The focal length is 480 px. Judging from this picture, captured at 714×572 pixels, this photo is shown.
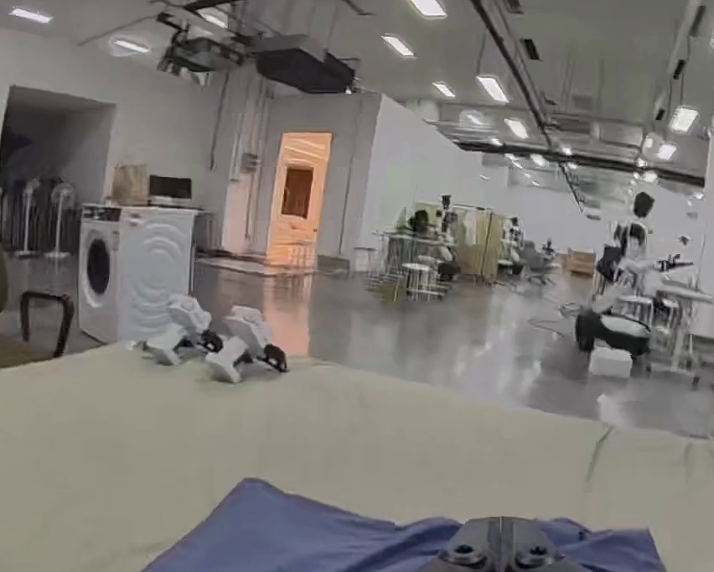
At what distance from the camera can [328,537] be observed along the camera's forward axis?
589 millimetres

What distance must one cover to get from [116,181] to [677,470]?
308.4cm

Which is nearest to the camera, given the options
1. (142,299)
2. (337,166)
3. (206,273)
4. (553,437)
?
(553,437)

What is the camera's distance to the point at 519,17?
7198 millimetres

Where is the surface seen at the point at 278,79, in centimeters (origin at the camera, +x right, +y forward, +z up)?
(-149.0, 777.8, 347.9)

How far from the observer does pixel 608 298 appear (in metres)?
3.92

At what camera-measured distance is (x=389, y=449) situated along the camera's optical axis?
87.7 cm

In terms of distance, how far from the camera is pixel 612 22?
6271 mm

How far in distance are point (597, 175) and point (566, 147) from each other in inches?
33.17

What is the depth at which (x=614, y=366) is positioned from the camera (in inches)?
126.10

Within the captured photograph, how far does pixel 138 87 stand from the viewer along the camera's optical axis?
7014 millimetres

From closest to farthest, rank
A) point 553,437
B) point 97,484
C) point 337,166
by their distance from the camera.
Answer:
point 97,484 → point 553,437 → point 337,166

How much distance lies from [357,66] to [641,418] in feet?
24.55

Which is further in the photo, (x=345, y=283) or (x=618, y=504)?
(x=345, y=283)

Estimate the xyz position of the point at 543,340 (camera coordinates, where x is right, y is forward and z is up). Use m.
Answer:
(1.839, 4.454, -0.541)

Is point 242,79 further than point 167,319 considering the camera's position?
Yes

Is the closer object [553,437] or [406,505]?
[406,505]

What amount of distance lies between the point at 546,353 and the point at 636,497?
3.45 m

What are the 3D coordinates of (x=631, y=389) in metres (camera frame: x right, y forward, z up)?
(1.977, 3.007, -0.753)

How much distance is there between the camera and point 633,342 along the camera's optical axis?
3628mm

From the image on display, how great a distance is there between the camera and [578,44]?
23.848ft

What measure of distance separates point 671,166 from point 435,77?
4431 mm

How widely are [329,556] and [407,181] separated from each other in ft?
26.02
